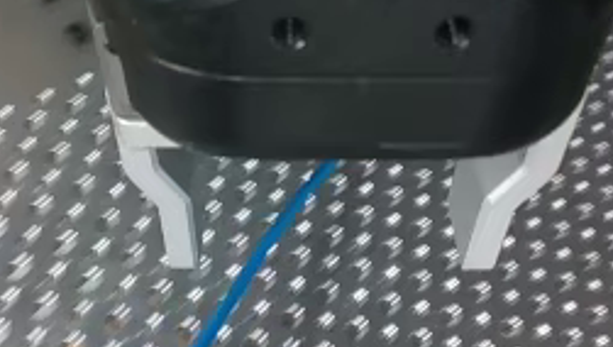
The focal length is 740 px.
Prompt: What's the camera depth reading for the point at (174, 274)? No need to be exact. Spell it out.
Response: Thirty-one centimetres.

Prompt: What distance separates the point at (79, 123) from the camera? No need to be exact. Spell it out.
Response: Thirty-four centimetres.

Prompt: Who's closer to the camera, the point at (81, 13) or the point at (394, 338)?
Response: The point at (394, 338).

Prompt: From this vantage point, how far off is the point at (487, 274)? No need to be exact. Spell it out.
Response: Thirty-four centimetres.

